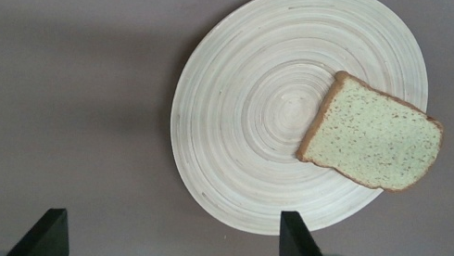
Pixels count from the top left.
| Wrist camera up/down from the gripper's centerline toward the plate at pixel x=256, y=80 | up |
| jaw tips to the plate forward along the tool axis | 0.243 metres |
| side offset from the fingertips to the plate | 0.074 metres to the right |
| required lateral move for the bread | right |
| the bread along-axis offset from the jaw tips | 0.245 metres |
